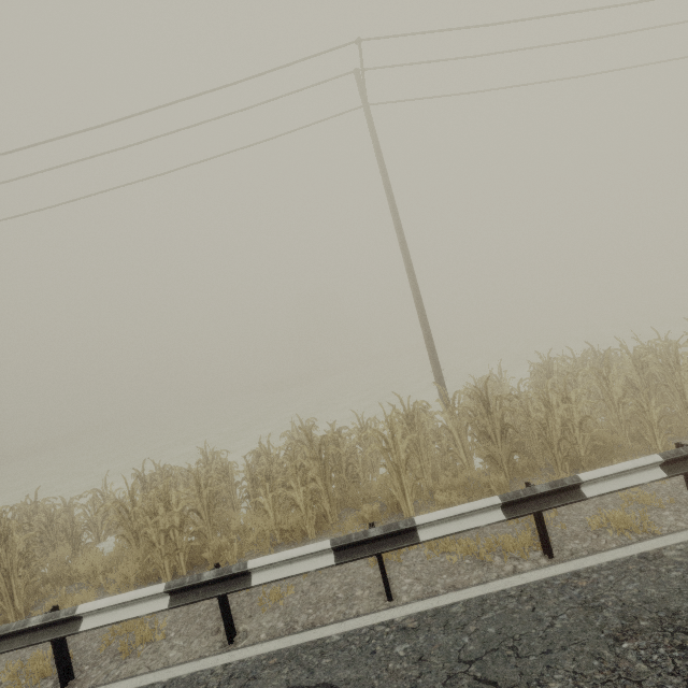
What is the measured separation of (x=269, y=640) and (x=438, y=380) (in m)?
7.87

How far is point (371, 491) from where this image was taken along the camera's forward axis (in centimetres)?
735

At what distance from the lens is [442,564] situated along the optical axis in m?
4.65

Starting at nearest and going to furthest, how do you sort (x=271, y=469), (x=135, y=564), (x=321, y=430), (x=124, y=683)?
(x=124, y=683) < (x=135, y=564) < (x=271, y=469) < (x=321, y=430)

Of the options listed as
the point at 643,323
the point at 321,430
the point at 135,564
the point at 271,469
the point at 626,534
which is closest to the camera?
the point at 626,534

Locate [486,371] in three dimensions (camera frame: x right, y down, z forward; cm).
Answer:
(990, 191, 2391)

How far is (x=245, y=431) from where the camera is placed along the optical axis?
83.7 ft

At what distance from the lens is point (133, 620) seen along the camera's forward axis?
5035 millimetres

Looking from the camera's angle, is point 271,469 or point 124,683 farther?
point 271,469

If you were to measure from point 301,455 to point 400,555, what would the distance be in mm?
3466

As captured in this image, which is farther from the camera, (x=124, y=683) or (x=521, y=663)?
(x=124, y=683)

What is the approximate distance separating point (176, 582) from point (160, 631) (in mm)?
1528

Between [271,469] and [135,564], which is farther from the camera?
[271,469]

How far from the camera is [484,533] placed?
510 cm

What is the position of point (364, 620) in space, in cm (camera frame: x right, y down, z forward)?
(23, 308, 382)

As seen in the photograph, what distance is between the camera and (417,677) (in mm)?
2982
